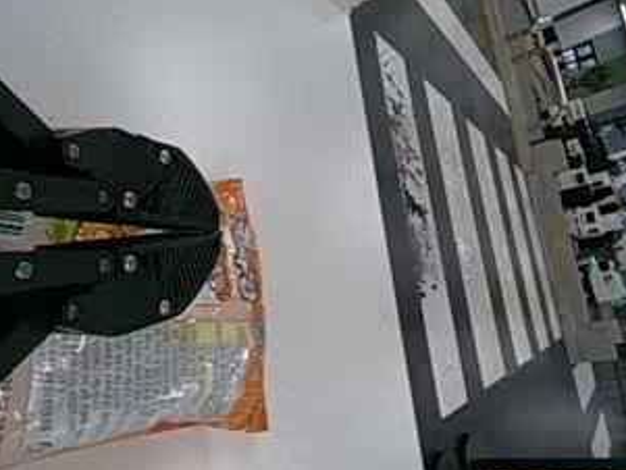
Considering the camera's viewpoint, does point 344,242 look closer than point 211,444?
No

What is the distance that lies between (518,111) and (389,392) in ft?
21.794

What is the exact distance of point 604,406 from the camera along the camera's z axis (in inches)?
284.77

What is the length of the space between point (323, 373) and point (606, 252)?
10021 mm

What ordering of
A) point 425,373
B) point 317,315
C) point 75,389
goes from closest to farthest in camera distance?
1. point 75,389
2. point 317,315
3. point 425,373

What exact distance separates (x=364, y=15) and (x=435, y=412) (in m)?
2.282

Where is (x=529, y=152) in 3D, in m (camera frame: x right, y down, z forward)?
(3.028, -1.152, 6.013)

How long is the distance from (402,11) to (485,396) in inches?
110.34

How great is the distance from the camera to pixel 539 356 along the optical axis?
4.254m

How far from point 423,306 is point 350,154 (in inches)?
77.73

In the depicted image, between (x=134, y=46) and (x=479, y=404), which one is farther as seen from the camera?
(x=479, y=404)

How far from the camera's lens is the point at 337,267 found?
471 mm

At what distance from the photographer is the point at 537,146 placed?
6080 millimetres

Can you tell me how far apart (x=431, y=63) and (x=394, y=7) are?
0.638m

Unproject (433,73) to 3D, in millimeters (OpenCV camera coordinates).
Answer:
(979, -1307, 3551)

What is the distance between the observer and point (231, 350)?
26.2 cm

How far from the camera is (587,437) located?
5.404 m

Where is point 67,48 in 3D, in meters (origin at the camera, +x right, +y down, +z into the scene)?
(-0.152, -0.117, 0.297)

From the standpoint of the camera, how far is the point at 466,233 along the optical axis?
3.305m

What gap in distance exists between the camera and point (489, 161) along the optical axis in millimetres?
4466

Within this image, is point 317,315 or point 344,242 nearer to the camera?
point 317,315

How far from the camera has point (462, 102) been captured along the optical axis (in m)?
4.096

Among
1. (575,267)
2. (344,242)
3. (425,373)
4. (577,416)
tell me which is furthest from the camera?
(575,267)
